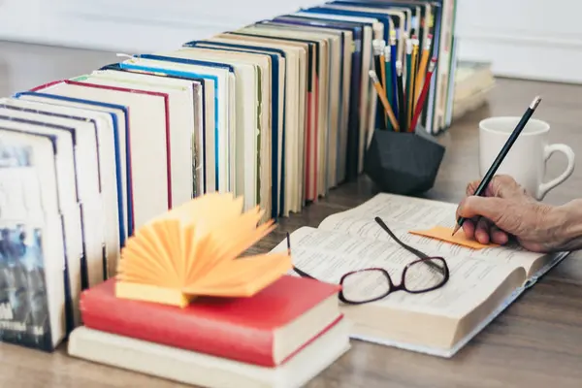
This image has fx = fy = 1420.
max-extent winner the orange fanned sticky note at (199, 253) vs the red hardcover book at (224, 320)	the red hardcover book
the orange fanned sticky note at (199, 253)_width	3.0 inches
est. length of the eyeglasses	5.3 inches
estimated depth of the red hardcover book at (224, 320)	45.2 inches
